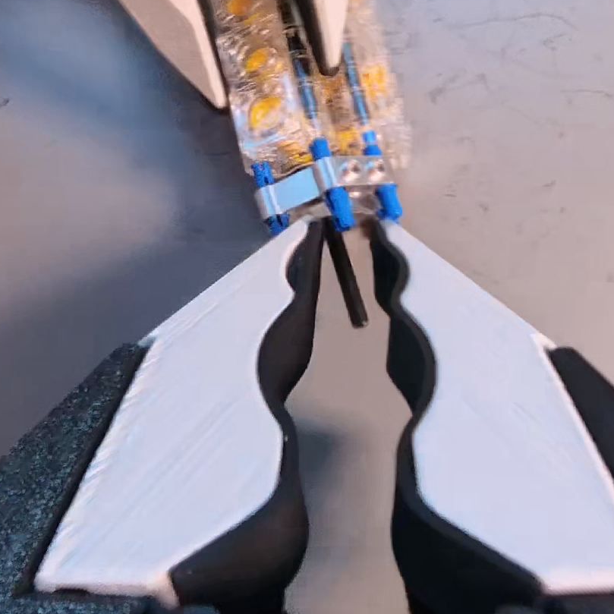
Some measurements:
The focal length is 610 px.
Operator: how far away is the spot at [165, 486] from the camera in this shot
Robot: The camera is 76 mm from the spot at [165, 486].
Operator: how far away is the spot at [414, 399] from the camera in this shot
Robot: The camera is 104 mm from the spot at [414, 399].
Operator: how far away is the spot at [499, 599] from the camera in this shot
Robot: The camera is 65 mm from the spot at [499, 599].
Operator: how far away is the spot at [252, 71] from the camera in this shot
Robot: The camera is 150 mm from the spot at [252, 71].
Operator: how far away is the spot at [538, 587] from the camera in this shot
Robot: The camera is 62 mm from the spot at [538, 587].
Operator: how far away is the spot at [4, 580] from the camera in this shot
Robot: The camera is 67 mm from the spot at [4, 580].
